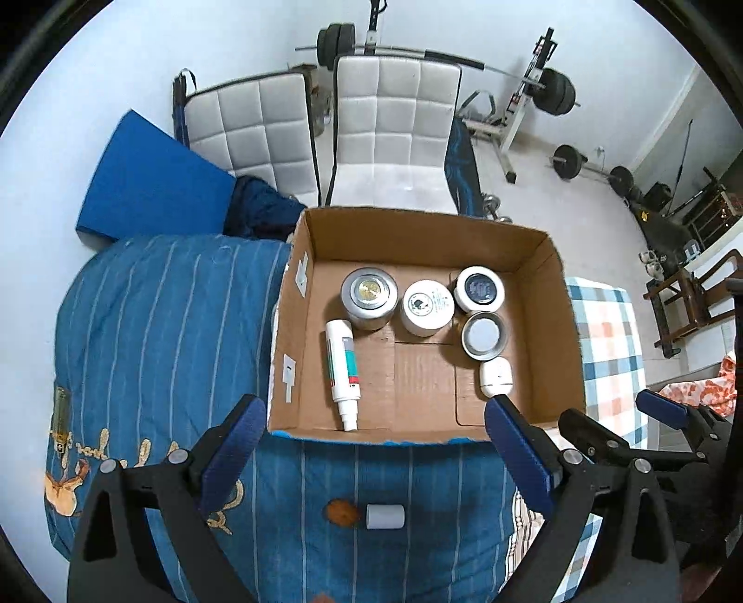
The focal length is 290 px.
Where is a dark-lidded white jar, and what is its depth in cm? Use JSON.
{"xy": [479, 288], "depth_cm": 37.4}
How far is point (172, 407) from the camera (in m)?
0.309
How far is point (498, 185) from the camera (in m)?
1.528
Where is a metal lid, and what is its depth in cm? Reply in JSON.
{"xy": [485, 336], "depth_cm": 34.2}
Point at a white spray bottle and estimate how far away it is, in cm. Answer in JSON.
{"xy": [344, 371], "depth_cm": 31.9}
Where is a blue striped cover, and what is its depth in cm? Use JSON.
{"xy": [163, 325], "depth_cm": 34.2}
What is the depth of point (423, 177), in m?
0.918
